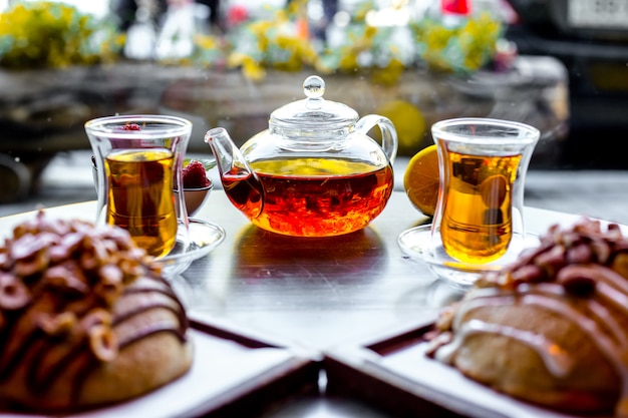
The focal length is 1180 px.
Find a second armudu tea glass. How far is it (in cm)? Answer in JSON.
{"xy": [481, 186], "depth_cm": 76.3}
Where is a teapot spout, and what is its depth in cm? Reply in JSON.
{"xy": [236, 173], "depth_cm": 84.0}
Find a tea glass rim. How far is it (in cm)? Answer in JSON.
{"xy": [486, 138], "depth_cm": 75.4}
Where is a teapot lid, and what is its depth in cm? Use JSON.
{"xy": [313, 111], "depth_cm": 86.6}
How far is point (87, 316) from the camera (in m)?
0.607
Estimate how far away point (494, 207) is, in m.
0.765
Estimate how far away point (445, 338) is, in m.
0.651
